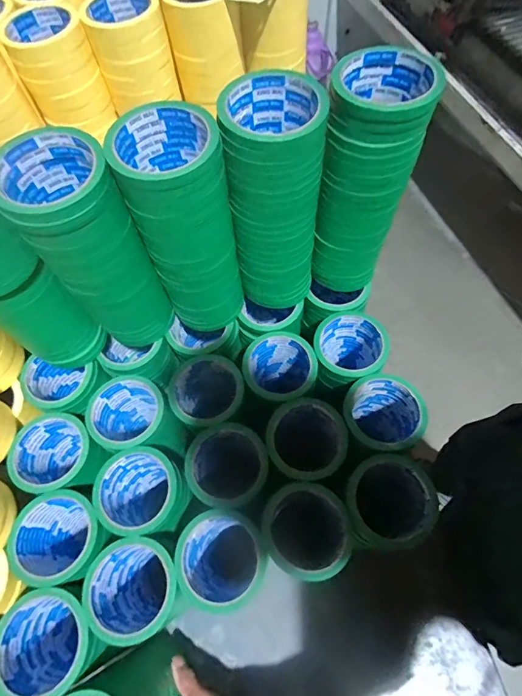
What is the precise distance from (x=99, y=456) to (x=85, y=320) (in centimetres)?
16.7

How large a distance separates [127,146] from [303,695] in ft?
2.318

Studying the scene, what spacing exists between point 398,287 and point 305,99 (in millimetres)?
1416

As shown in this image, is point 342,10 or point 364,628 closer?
point 364,628

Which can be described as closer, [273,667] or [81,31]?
[81,31]

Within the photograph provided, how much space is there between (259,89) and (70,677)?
22.27 inches

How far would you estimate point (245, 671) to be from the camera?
55.2 centimetres

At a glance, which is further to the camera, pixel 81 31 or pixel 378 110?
pixel 81 31

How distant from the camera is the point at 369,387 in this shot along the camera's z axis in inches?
19.46

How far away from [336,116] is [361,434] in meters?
0.322

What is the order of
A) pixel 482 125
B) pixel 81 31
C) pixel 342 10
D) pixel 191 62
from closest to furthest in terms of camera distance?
pixel 81 31 < pixel 191 62 < pixel 482 125 < pixel 342 10

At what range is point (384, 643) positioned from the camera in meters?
0.564

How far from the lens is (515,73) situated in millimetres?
1551

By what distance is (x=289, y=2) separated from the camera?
1.620 feet

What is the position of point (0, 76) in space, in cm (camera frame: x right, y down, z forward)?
(-30.8, -32.1, 46.5)

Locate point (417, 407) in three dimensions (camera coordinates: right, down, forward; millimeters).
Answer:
(186, 71, 468)

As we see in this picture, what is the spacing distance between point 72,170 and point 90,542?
1.232 ft

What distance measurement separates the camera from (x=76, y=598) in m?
0.394

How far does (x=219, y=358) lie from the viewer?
502 mm

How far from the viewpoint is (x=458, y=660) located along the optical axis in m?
0.551

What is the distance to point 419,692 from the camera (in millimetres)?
537

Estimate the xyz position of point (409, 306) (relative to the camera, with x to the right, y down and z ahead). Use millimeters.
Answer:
(620, -172, 1642)

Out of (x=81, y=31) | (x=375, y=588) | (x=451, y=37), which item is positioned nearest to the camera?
(x=81, y=31)
